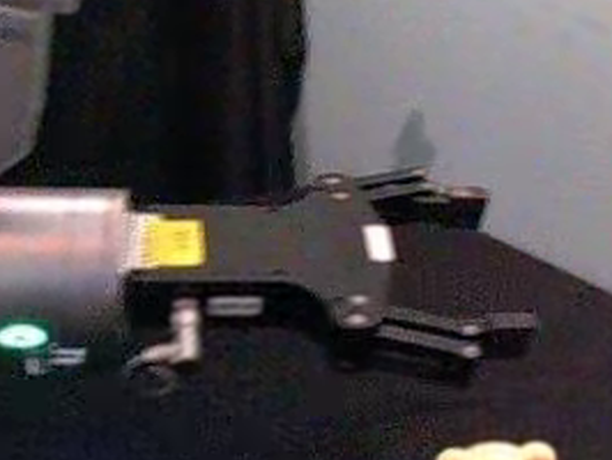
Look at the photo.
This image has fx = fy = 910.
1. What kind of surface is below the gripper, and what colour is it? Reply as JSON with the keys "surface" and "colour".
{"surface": "flat, table-like surface", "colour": "black"}
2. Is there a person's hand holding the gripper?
No, there isn't.
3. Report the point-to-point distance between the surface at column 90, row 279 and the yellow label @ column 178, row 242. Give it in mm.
34
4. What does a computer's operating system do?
It manages the computer's hardware and lets other programs run.
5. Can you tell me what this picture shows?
It shows a black two-fingered robotic gripper attached to a silvery cylindrical arm end, above a dark surface with a pale wall behind.
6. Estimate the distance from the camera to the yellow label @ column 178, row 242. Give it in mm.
345
